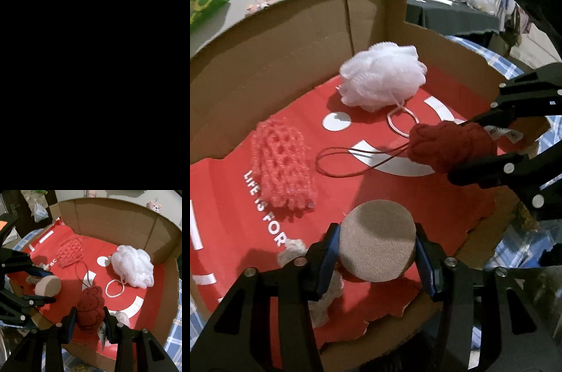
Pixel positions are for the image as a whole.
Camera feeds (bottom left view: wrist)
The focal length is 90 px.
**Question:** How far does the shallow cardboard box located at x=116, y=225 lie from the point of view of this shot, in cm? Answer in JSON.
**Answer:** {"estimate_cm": 17}

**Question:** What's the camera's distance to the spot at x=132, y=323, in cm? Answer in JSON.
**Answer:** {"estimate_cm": 13}

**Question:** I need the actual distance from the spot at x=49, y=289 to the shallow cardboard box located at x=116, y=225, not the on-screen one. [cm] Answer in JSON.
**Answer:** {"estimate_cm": 21}

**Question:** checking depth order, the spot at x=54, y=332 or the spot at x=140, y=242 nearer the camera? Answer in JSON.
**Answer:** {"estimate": "spot at x=54, y=332"}

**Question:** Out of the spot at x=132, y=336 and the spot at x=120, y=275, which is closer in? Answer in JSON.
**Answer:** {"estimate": "spot at x=132, y=336"}

